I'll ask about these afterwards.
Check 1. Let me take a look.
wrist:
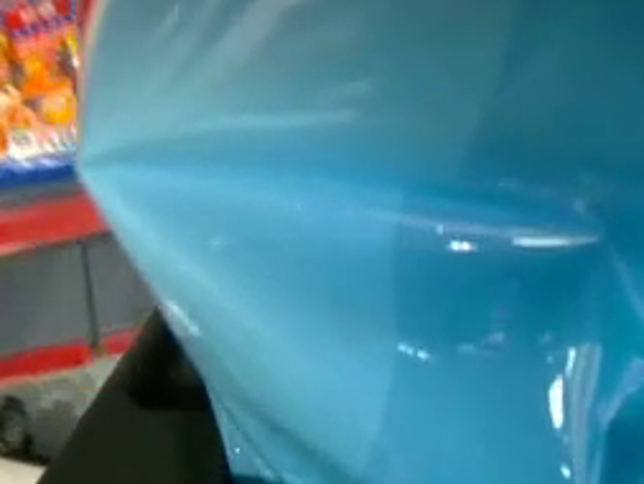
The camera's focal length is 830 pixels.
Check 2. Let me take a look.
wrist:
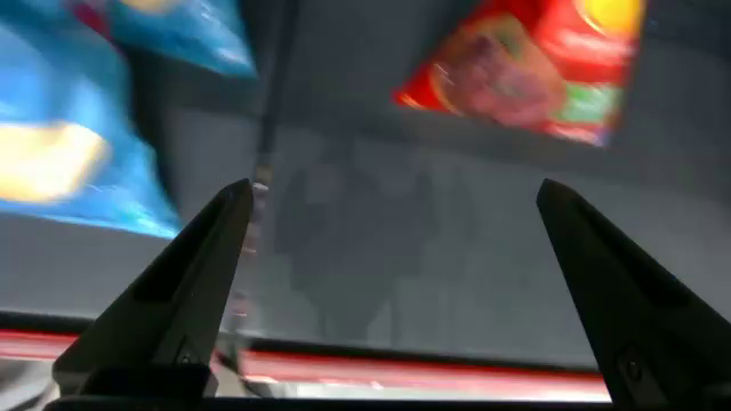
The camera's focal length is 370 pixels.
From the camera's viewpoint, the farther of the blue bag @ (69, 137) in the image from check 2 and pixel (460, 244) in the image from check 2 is pixel (460, 244) in the image from check 2.
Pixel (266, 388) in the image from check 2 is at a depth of 212 millimeters.
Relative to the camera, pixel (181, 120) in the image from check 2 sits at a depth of 235 millimeters.
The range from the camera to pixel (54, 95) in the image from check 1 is 693 millimeters.
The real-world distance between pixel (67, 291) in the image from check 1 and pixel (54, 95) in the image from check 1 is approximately 425 millimeters.
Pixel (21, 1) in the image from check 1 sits 717 millimeters from the camera.
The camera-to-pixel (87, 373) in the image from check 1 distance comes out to 1105 millimeters.
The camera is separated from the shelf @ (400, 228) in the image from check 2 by 247 millimeters.
